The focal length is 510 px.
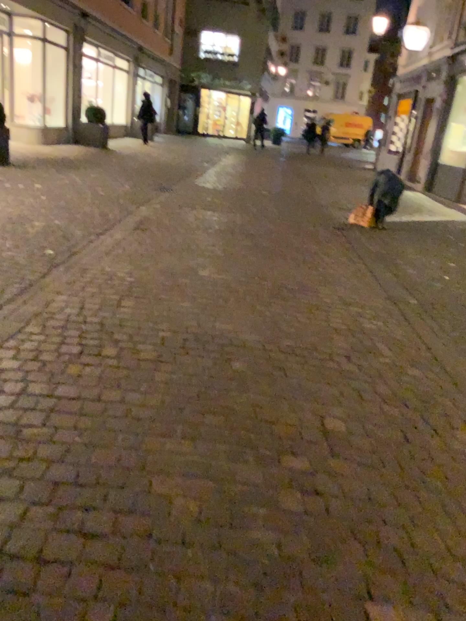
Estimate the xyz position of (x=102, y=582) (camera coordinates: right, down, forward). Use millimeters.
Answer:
(-362, 775, 1423)

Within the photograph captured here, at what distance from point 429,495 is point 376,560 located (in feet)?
1.60

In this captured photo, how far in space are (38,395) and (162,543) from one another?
1.03 m

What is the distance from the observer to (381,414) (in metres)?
2.54

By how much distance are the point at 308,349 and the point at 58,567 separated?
2.00m

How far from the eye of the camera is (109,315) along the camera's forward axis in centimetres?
328

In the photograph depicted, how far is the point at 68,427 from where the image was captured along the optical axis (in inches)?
82.7

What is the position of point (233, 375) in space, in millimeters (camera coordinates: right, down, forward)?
(5, 379, 2676)

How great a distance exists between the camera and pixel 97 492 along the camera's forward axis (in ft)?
5.77

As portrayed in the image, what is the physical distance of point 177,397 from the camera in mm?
2395

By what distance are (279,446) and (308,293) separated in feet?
7.44

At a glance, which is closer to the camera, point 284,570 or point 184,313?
point 284,570

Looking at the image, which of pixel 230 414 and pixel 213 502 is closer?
pixel 213 502

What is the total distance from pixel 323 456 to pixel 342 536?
0.43 metres

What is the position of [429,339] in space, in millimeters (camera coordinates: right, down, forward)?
(1432, 261, 3709)

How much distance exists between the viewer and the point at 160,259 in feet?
15.1

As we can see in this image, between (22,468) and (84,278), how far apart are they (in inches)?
88.6

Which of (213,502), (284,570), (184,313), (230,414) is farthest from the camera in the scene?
(184,313)

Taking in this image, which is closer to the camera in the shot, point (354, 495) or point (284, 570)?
point (284, 570)

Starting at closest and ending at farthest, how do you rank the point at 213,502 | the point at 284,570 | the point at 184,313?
1. the point at 284,570
2. the point at 213,502
3. the point at 184,313

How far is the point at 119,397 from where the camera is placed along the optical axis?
2.34 m

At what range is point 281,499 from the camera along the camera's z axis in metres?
1.85

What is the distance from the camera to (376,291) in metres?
4.69
